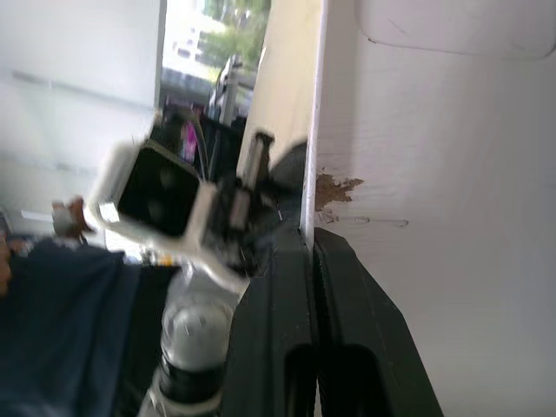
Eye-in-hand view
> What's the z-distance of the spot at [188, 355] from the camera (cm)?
26.3 centimeters
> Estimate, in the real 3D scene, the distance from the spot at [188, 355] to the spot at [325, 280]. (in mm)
229 millimeters
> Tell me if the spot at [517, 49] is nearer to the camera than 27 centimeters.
yes
